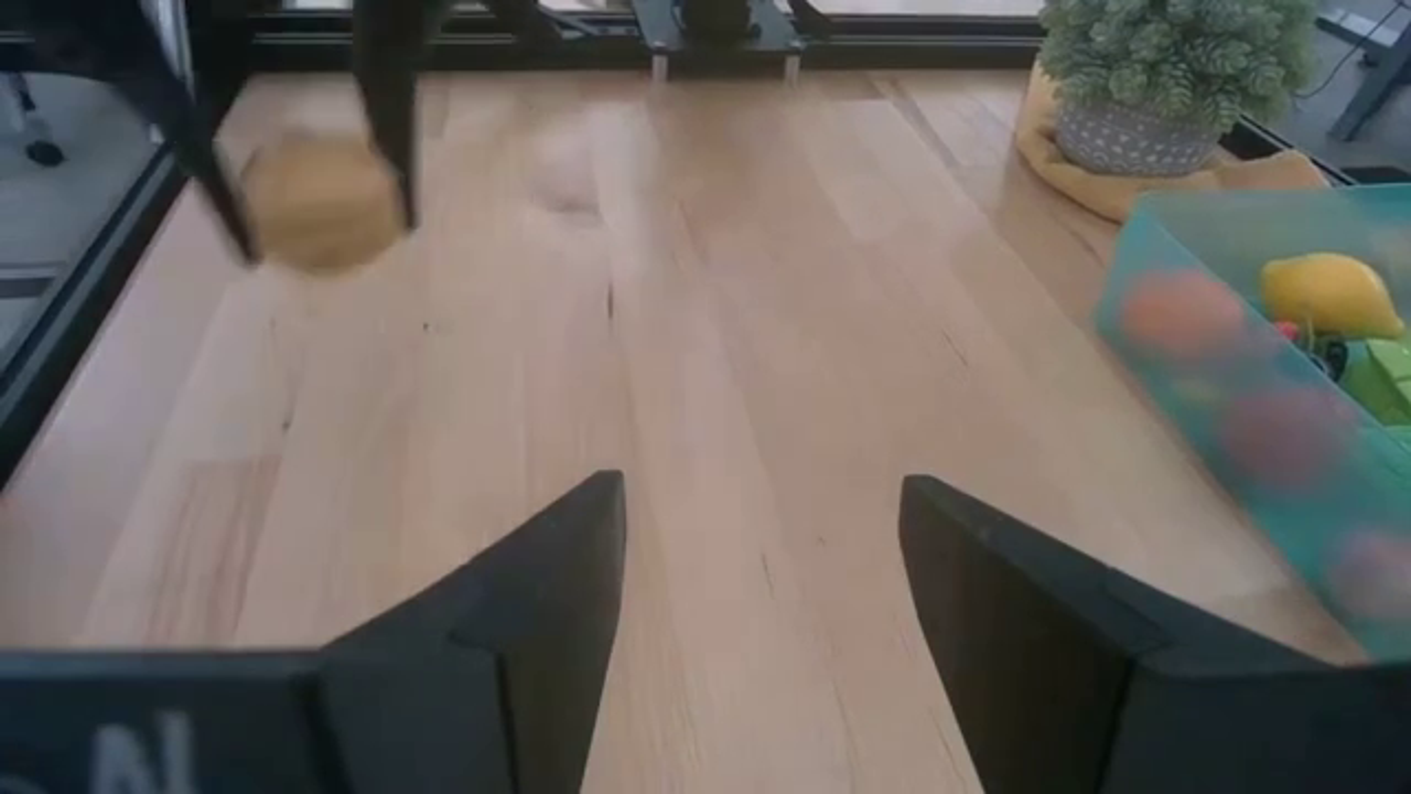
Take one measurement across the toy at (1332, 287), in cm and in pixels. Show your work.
Real span ≈ 4.0 cm
Edges: (1332, 254), (1332, 331)
Span in pixels = 331 - 254 = 77 px
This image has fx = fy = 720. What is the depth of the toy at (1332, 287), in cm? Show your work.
Distance = focal length · real span / span in pixels = 720 · 4.0 / 77 = 37.4 cm
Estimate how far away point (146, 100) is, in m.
0.19
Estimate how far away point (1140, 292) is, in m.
0.34
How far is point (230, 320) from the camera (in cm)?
33.5
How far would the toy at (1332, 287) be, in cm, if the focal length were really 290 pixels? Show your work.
Distance = focal length · real span / span in pixels = 290 · 4.0 / 77 = 15.1 cm
